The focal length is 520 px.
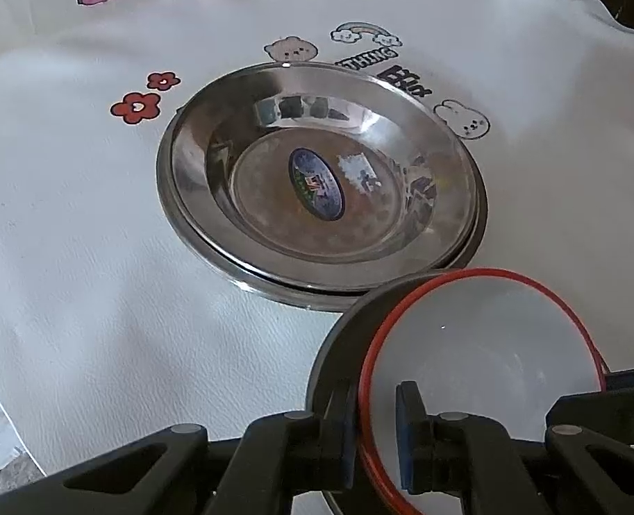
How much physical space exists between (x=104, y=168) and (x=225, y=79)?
0.082m

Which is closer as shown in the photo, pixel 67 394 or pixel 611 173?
pixel 67 394

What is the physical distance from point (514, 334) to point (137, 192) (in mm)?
196

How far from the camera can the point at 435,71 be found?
37.9cm

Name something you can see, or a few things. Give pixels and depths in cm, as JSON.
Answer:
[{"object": "stacked steel plates", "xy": [325, 181], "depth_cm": 27.6}]

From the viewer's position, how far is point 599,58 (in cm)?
46.2

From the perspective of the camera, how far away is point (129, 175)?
0.875 feet

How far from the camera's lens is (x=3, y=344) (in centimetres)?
20.1

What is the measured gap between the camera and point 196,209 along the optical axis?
0.737 ft

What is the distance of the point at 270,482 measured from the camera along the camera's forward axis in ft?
0.252

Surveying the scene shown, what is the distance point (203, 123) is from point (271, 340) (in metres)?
0.117

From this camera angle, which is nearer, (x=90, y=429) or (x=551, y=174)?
(x=90, y=429)

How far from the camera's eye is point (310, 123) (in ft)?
0.967

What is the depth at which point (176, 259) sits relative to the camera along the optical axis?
0.239 m

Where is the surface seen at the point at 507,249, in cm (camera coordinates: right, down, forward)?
(10.8, -0.5, 28.2)

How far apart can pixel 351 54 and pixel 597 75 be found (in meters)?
0.259

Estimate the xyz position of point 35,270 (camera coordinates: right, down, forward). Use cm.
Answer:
(-13.6, 0.5, 22.5)

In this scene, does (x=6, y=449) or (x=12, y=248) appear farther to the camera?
(x=6, y=449)
